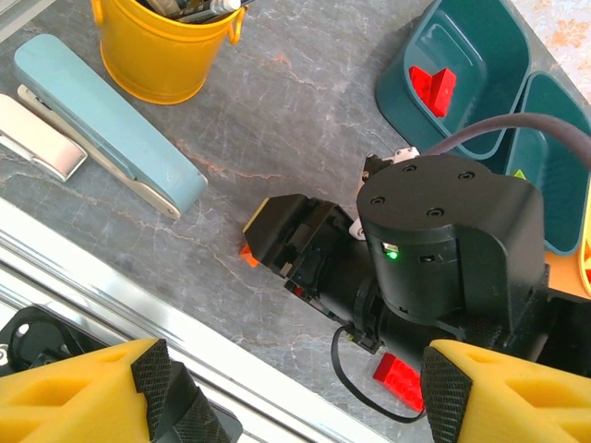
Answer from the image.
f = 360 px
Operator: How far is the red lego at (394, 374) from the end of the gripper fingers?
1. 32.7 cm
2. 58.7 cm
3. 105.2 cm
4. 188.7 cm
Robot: 1
